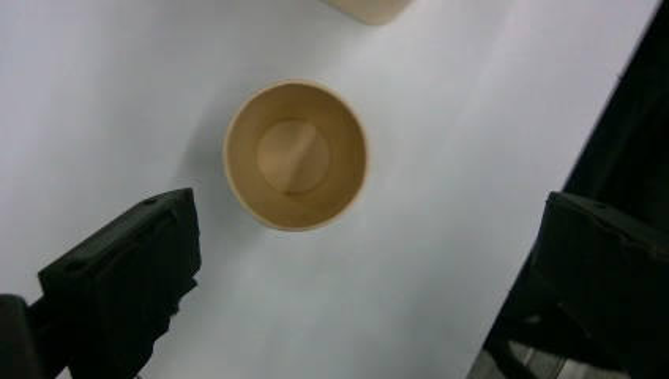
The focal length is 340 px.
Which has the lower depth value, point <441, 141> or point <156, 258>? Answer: point <156, 258>
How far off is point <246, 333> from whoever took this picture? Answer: around 10.1 inches
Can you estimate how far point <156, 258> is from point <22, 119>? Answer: around 9.1 inches
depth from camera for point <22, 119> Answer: around 8.7 inches
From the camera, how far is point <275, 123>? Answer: around 9.5 inches
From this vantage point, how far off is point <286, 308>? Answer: around 10.2 inches
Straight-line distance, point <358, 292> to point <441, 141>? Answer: around 5.2 inches
